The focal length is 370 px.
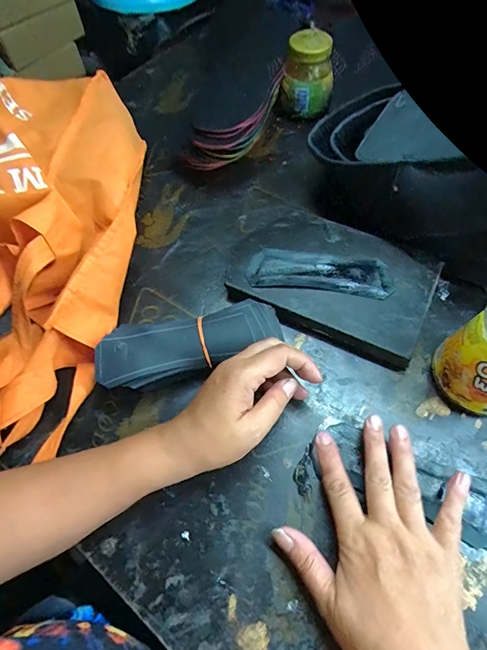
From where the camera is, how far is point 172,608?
276mm

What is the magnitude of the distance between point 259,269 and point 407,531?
263 mm

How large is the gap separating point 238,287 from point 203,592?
26.5 cm

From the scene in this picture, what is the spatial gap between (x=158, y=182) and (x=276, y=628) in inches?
19.18

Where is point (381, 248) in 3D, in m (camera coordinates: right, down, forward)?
(0.151, -0.084, 0.405)

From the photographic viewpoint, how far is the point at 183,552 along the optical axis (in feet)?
0.962

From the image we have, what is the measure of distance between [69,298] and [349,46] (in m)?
0.553

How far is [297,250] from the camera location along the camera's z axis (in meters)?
0.407

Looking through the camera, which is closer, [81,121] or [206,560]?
[206,560]

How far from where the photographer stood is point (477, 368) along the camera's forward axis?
0.954 ft

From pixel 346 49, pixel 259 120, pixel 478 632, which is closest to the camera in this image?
pixel 478 632

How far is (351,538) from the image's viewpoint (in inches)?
10.55

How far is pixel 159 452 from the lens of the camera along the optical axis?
0.279 metres

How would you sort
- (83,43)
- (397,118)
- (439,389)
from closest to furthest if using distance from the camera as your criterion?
(439,389), (397,118), (83,43)

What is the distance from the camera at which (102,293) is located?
35.6cm

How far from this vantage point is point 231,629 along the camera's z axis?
268mm

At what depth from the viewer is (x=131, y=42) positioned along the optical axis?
2.856 ft

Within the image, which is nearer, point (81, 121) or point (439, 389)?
point (439, 389)

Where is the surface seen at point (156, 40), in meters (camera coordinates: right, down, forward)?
(-0.216, -0.708, 0.919)

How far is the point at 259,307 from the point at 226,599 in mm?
239

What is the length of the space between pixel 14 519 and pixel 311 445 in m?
0.232

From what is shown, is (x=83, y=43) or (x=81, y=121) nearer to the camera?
(x=81, y=121)

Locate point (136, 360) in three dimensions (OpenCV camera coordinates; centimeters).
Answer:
(-9.6, 3.2, 33.1)
